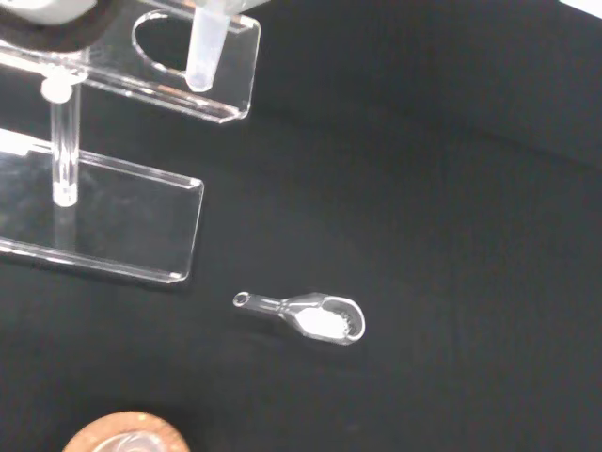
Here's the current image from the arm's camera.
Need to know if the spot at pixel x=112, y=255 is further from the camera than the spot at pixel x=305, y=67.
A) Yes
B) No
B

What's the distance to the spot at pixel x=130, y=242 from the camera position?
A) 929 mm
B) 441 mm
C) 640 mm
B

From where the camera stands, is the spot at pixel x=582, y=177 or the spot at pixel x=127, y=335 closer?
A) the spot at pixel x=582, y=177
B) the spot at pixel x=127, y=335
B

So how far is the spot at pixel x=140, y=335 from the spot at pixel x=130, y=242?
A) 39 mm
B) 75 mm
B

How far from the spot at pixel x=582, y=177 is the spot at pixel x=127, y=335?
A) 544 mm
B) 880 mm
A

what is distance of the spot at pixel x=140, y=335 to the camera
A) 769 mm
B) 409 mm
B

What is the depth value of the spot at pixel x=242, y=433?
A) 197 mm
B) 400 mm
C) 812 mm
B

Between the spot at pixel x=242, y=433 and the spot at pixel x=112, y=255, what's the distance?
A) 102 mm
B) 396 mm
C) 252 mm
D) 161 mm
D

